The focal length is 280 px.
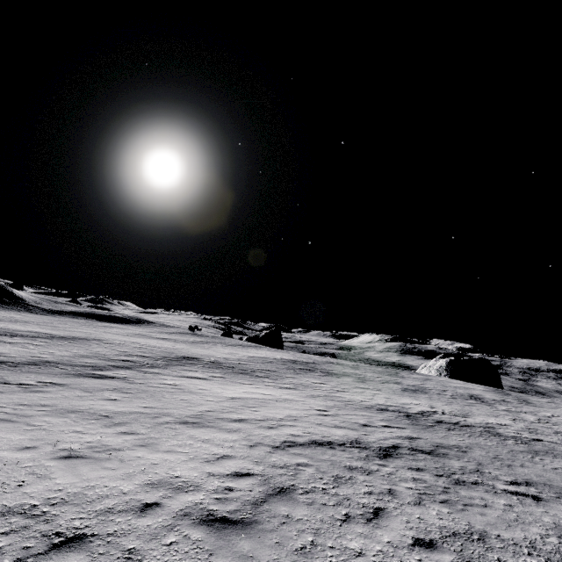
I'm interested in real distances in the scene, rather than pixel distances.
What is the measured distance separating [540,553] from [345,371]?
34903 millimetres

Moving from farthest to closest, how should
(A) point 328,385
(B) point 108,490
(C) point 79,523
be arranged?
(A) point 328,385
(B) point 108,490
(C) point 79,523

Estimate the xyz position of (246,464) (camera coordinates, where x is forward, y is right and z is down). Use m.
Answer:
(7.64, -0.94, 4.98)

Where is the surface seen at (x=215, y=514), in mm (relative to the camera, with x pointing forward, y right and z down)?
(5332, -1241, 4424)

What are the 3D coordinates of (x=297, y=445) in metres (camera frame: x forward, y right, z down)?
(9.61, 0.56, 5.63)

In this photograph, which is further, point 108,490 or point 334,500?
point 334,500

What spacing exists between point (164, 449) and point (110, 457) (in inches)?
53.8

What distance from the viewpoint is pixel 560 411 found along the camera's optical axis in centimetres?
3020

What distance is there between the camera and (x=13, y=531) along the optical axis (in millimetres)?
4254

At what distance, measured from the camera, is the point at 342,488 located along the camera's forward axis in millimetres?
7043

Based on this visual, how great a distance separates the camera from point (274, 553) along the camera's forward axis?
14.9 feet

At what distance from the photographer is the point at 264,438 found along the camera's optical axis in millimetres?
9836

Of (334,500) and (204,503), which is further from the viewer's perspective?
(334,500)

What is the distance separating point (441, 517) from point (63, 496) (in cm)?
789

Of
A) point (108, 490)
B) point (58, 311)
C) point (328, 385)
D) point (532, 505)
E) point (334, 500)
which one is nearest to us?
point (108, 490)

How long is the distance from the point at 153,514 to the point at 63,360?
1948 centimetres

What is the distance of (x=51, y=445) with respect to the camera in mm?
7227

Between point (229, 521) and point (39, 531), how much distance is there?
296cm

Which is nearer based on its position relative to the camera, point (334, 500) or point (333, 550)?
point (333, 550)

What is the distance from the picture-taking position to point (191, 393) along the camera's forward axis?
1523cm

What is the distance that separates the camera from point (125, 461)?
689cm

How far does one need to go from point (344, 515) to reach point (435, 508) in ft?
8.50

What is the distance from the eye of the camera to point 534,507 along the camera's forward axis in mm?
7637
